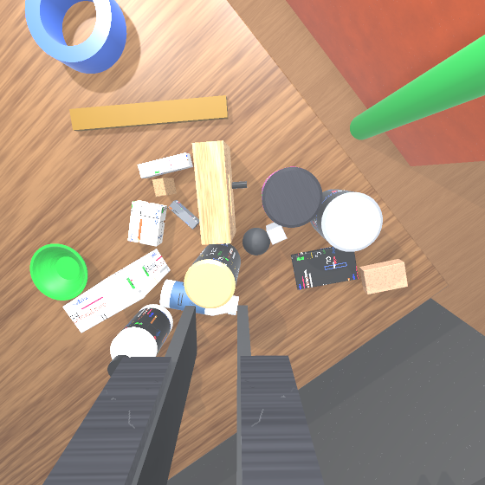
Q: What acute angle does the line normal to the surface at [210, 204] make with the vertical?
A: approximately 0°
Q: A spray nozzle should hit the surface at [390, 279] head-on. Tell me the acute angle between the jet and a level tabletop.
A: approximately 90°
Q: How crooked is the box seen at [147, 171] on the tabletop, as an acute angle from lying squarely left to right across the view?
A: approximately 13°
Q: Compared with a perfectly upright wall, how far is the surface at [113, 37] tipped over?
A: approximately 0°
